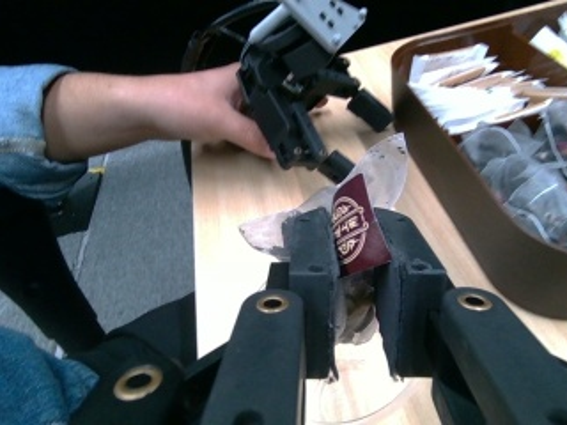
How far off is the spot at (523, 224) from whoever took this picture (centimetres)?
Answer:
19.6 centimetres
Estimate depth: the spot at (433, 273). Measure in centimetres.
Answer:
7.6 centimetres
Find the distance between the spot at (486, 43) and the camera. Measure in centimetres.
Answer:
34.0 centimetres
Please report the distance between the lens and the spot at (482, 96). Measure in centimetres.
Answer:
27.5 centimetres
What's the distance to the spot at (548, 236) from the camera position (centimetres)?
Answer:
18.8 centimetres
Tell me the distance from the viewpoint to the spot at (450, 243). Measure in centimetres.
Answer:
25.9 centimetres
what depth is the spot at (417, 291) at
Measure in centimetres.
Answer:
7.7 centimetres
